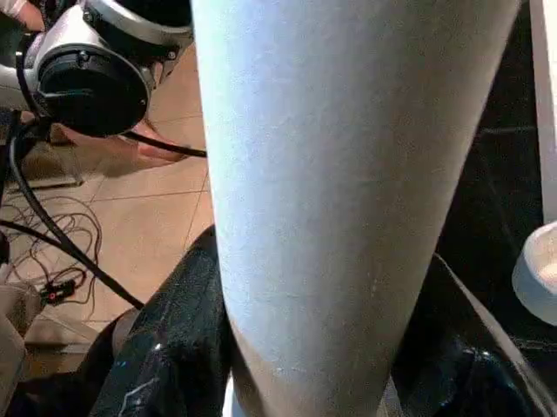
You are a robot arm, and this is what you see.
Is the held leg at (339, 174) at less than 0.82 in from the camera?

no

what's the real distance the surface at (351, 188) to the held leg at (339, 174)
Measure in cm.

0.3

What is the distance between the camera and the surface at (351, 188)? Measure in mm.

50

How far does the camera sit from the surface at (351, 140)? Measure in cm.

4.7

